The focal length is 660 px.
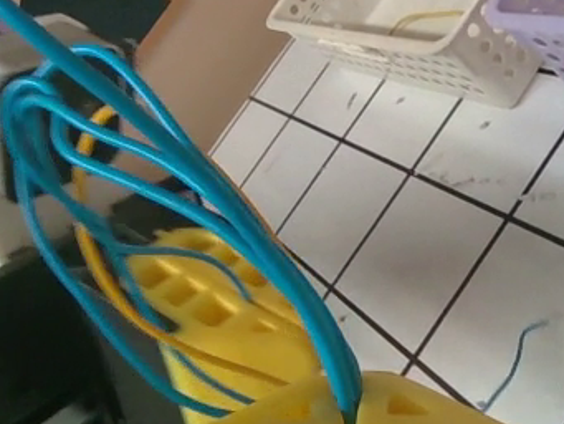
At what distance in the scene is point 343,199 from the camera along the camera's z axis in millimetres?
507

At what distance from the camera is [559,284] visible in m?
0.333

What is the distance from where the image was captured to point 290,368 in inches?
6.68

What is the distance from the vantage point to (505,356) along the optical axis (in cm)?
33.7

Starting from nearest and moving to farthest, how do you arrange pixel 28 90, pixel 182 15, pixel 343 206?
pixel 28 90
pixel 343 206
pixel 182 15

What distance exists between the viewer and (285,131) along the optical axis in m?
0.628

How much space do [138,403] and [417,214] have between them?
0.284 m

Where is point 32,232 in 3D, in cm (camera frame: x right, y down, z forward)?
(-7.3, 0.6, 19.9)

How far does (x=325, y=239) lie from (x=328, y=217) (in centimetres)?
1.9

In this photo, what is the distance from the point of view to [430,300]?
393 millimetres

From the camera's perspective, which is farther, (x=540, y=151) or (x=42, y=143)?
(x=540, y=151)

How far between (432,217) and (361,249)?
61 millimetres

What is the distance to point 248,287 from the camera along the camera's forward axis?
187 millimetres

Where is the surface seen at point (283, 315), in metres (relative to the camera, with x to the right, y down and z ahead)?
(0.001, 0.028, 0.179)

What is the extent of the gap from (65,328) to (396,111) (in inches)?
14.24

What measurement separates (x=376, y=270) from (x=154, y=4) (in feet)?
1.455

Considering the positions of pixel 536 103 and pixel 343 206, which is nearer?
pixel 536 103

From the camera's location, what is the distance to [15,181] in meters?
0.190

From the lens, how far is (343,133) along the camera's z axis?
55.1 centimetres

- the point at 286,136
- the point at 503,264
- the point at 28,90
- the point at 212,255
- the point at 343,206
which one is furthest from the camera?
the point at 286,136

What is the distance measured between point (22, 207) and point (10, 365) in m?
0.045

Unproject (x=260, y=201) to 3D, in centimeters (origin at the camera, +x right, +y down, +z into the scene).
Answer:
(-1.8, -1.0, 59.5)

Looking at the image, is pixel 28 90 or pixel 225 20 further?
pixel 225 20
